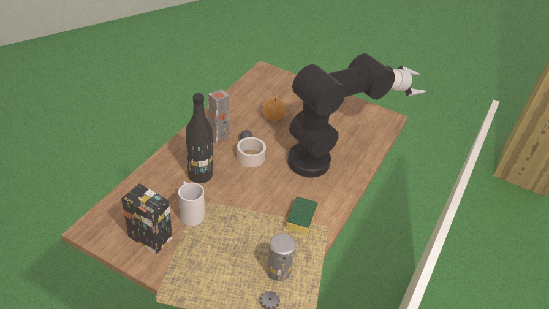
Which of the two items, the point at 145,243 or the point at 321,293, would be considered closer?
the point at 145,243

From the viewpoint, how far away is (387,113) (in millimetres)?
1910

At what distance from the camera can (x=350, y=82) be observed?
4.966 ft

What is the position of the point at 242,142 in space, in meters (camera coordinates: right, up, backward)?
(-0.104, 0.039, -1.661)

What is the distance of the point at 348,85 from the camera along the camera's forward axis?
150.6 cm

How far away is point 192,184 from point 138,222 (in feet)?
0.610

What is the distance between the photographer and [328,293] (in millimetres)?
2309

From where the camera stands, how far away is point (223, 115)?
165.2cm

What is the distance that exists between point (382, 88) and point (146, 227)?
83.5 centimetres

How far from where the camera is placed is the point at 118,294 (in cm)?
222.3

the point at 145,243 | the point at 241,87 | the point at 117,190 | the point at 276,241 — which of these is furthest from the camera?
the point at 241,87

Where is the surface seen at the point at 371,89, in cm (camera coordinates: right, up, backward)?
(30.1, 20.0, -159.5)

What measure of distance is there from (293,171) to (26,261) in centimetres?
141.8

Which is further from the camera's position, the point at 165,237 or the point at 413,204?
the point at 413,204

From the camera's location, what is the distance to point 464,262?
2498 mm

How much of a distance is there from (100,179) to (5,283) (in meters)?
0.687

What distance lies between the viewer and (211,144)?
1.495 m
